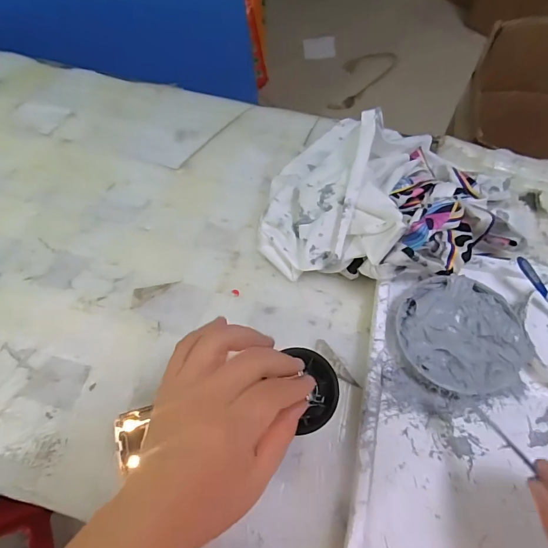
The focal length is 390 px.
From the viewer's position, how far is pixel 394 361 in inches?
12.76

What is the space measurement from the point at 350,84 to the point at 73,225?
1.442 meters

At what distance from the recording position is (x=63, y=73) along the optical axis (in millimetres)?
489

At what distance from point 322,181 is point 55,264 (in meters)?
0.269

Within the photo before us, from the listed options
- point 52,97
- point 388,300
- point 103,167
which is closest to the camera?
point 388,300

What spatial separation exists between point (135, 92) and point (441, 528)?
1.722ft

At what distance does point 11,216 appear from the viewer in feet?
1.313

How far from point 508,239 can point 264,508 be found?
1.017 ft

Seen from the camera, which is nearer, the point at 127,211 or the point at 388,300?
the point at 388,300

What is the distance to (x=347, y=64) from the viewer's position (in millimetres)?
1518

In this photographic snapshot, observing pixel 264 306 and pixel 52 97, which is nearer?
pixel 264 306

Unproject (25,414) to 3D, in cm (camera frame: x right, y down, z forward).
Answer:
(-20.2, 11.4, 31.8)

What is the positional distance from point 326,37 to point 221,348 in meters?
1.704

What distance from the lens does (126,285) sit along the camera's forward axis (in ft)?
1.222

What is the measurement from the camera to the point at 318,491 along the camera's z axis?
0.297 m

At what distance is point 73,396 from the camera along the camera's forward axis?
326 millimetres

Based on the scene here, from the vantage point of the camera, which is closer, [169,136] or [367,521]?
[367,521]

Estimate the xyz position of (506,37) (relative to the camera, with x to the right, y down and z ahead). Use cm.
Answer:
(43.0, -43.8, 72.3)

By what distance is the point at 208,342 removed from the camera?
0.245 meters

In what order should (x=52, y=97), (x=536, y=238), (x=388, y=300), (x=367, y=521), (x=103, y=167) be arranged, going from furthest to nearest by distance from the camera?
1. (x=52, y=97)
2. (x=103, y=167)
3. (x=536, y=238)
4. (x=388, y=300)
5. (x=367, y=521)

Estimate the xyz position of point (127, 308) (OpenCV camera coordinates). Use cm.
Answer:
(-13.5, 3.2, 35.9)

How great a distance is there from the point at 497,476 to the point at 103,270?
1.220 feet

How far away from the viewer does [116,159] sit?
1.416 ft
